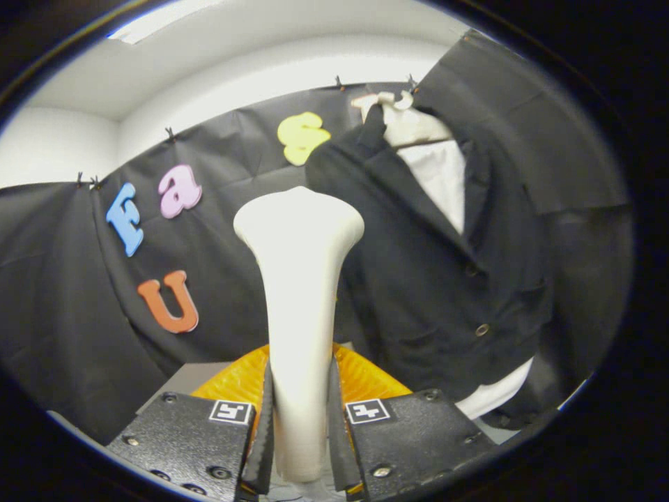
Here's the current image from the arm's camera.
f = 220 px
1. Compute the depth of the black jacket at pixel (x=431, y=279) in camera coordinates. I need it in cm. Just the number.
30.6
2. Check whether the surface at (x=454, y=394) lies at a greater depth than the surface at (x=302, y=337).
yes
3. Need depth of the surface at (x=359, y=375) from the camera. I need it in cm. Just the number.
9.9
4. Which is nearer in depth, the surface at (x=218, y=285) or the white steamer at pixel (x=298, y=293)?
white steamer at pixel (x=298, y=293)
5. I want to know how far the white steamer at pixel (x=298, y=293) is from the black jacket at pixel (x=431, y=279). I need it in cm. Just the number.
24.6
6. Taking 160 cm as the threshold, is the surface at (x=162, y=371) beyond it from the camera?
no
7. Compute the depth of the surface at (x=132, y=259) in camera coordinates. I need it in cm. Just the number.
64.8
8. Give me the depth of the surface at (x=279, y=368). I need it in cm. Just the number.
10.2
